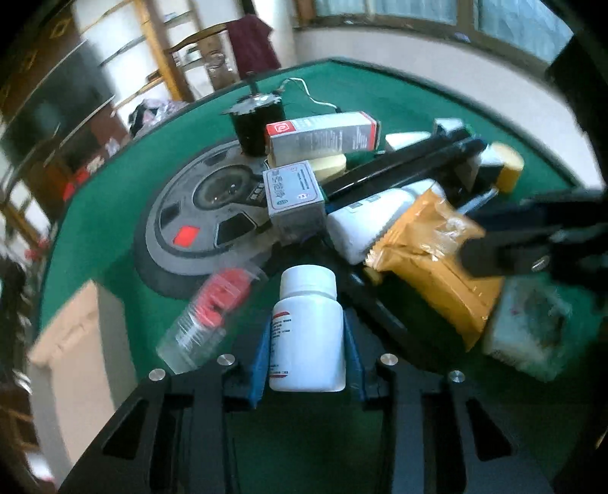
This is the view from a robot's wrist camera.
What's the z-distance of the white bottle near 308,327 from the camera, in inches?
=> 3.6 in
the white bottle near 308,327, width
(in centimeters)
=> 3.2 cm
